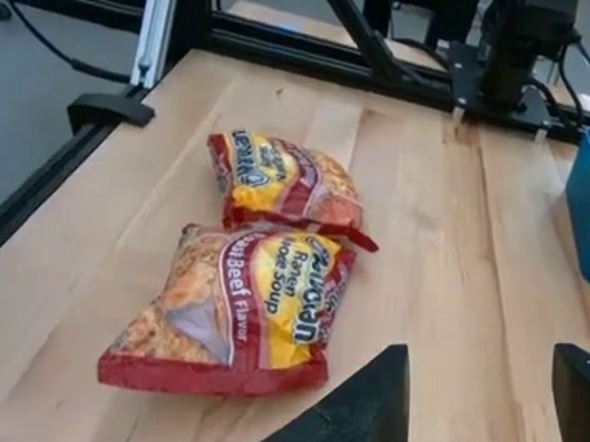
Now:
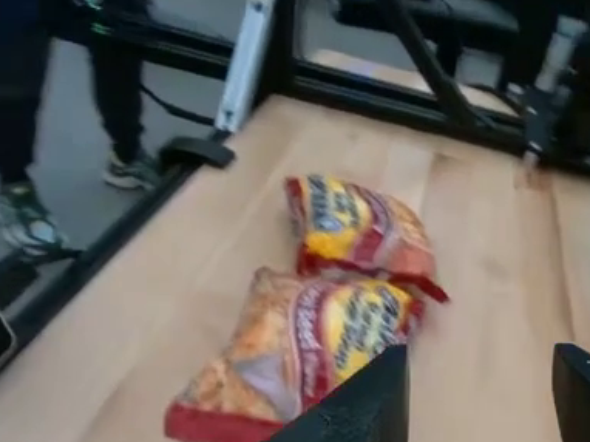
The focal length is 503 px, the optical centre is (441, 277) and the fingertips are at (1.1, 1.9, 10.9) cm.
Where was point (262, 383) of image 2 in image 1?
[194, 330]
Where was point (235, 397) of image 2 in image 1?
[168, 344]
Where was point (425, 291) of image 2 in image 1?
[354, 241]
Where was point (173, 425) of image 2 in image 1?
[107, 372]
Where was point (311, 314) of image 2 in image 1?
[240, 264]
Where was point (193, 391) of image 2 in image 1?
[125, 340]
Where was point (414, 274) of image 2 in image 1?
[343, 225]
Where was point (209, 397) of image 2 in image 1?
[141, 345]
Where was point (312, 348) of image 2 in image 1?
[243, 295]
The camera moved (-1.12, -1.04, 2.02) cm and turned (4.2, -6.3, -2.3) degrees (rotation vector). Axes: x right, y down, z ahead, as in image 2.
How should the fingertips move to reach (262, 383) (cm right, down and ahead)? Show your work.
In image 1: (194, 330)
Lens distortion: small
Corrected for the turn = (194, 330) rotated by (-4.2, 6.3, 2.3) degrees = (255, 356)
Disparity in y = 356 - 383 = -27 px
Pixels from centre = 356 - 277 = 79 px
Depth = (focal length * move down - pixels from centre * move ahead) / disparity = (503 * (-1.04) - 79 * 2.02) / (-27) = (-523.12 - 159.58) / (-27) = -682.7 / (-27) = 25.3 cm
Right of the camera = (x - centre x) * depth / focal length = (262 - 441) * 25.3 / 503 = -9.0 cm
Down from the camera = (y - centre y) * depth / focal length = (383 - 277) * 25.3 / 503 = 5.3 cm
Offset = (right, down, depth) - fingertips = (-9.0, 5.3, 25.3) - (1.1, 1.9, 10.9) = (-10.1, 3.4, 14.4) cm
Between the fingers? no
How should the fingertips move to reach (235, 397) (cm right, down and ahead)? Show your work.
In image 1: (168, 344)
Lens distortion: small
Corrected for the turn = (168, 344) rotated by (-4.2, 6.3, 2.3) degrees = (230, 368)
Disparity in y = 368 - 397 = -29 px
Pixels from centre = 368 - 277 = 91 px
Depth = (focal length * move down - pixels from centre * move ahead) / disparity = (503 * (-1.04) - 91 * 2.02) / (-29) = (-523.12 - 183.82) / (-29) = -706.94 / (-29) = 24.4 cm
Right of the camera = (x - centre x) * depth / focal length = (235 - 441) * 24.4 / 503 = -10.0 cm
Down from the camera = (y - centre y) * depth / focal length = (397 - 277) * 24.4 / 503 = 5.8 cm
Offset = (right, down, depth) - fingertips = (-10.0, 5.8, 24.4) - (1.1, 1.9, 10.9) = (-11.1, 3.9, 13.5) cm
Between the fingers? no
